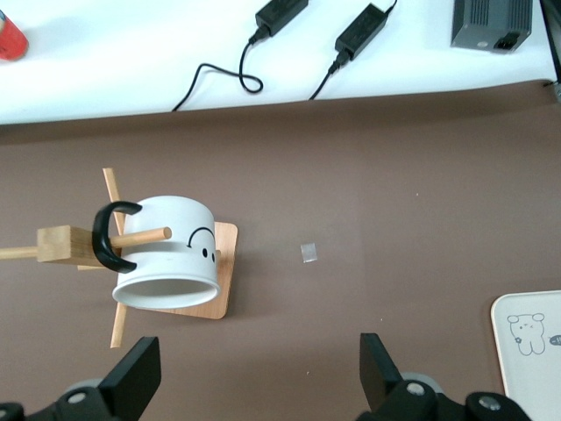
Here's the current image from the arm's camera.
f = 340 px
Relative to the camera, the cup @ (171, 253) sits at a depth of 0.294 m.
The z-distance from the camera to the small scrap @ (309, 253) is 0.581 m.
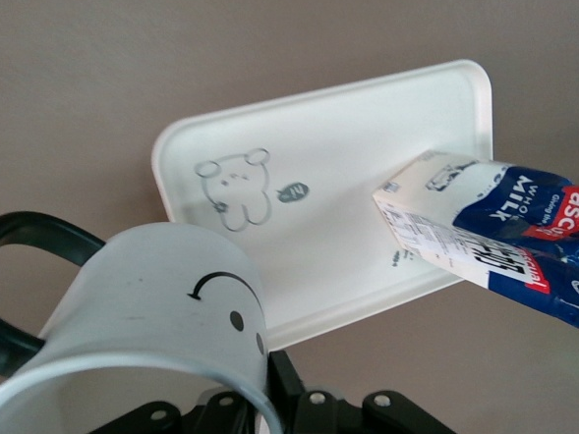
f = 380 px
Relative to the camera, the tray @ (372, 135) sits at a depth of 0.338 m.
The z-distance from the camera to the white smiley cup @ (154, 292) is 0.125 m.
